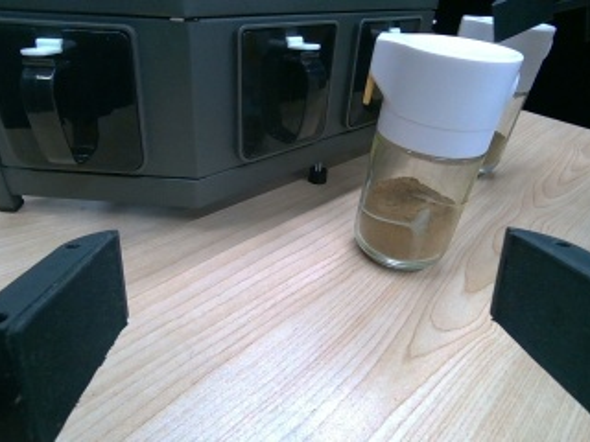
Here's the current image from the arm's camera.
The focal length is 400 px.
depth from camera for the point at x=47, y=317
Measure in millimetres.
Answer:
62
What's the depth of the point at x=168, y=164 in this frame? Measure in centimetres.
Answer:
24.3
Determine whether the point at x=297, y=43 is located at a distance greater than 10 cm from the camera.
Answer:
Yes
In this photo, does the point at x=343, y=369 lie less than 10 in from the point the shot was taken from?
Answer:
Yes
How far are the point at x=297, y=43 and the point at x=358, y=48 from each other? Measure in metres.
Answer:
0.074
